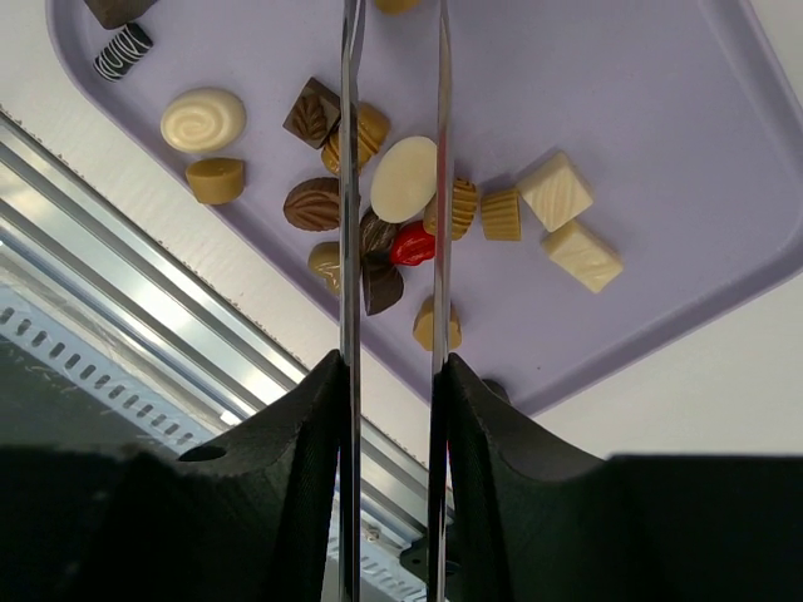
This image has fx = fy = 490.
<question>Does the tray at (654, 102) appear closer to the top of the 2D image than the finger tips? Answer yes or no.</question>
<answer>yes</answer>
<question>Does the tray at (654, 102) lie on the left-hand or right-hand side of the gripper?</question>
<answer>right</answer>
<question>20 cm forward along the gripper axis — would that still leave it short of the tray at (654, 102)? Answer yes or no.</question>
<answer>no</answer>
